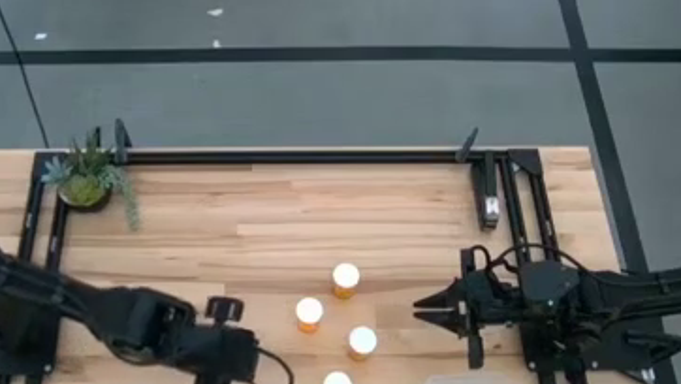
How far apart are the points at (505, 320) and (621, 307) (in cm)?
15.6
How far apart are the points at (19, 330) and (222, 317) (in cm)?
32.3
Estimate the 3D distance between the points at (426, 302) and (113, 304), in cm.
48.8
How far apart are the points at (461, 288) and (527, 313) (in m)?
0.099
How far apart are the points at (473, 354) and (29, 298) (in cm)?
59.1
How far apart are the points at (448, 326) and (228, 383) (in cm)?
35.0
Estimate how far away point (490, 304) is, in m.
0.836
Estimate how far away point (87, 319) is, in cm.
68.3
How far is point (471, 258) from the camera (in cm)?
93.0
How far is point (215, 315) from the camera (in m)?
0.853
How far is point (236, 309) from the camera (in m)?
0.846
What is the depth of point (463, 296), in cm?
92.8
